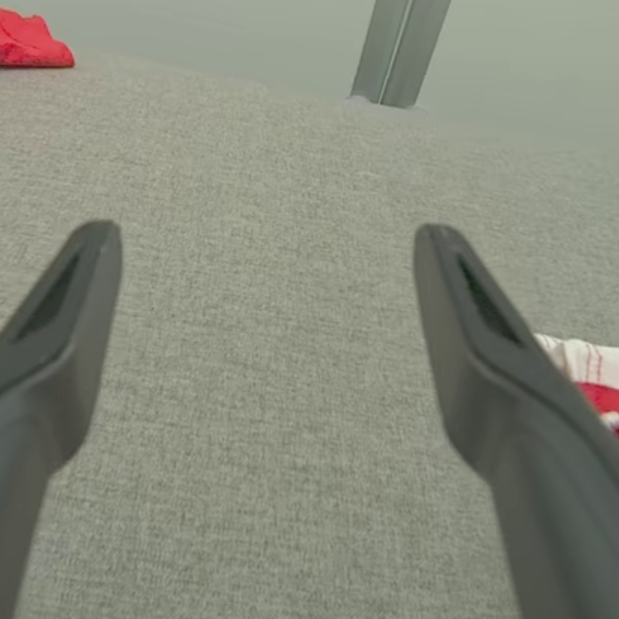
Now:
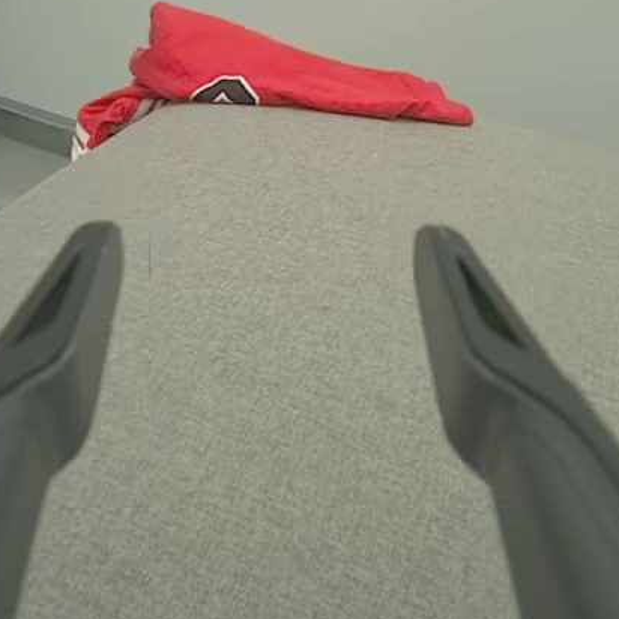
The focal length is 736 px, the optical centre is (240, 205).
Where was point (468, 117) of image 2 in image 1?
[66, 58]
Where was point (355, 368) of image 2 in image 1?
out of view
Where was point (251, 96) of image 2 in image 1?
out of view
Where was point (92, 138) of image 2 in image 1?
out of view
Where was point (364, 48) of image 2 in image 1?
out of view
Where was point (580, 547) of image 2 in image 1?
on the gripper
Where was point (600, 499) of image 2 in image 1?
on the gripper
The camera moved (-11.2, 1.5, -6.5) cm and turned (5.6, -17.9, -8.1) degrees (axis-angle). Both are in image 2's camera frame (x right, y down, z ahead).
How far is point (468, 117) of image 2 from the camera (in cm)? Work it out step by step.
Same point in image 1: (66, 58)
Lens distortion: small
Corrected for the turn = (66, 58) rotated by (-5.6, 17.9, 8.1) degrees = (316, 128)
Shift in x = 316 − 468 = -152 px
Pixels from centre = 316 − 240 = 76 px
Depth = (focal length × move right − pixels from centre × move ahead) / shift = (736 × (-11.2) − 76 × (-6.5)) / (-152) = (-8243.2 − (-494)) / (-152) = -7749.2 / (-152) = 51.0 cm
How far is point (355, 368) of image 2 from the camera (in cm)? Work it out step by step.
Same point in image 1: out of view, so can't triangulate
Depth by eye ≈ 28.4 cm
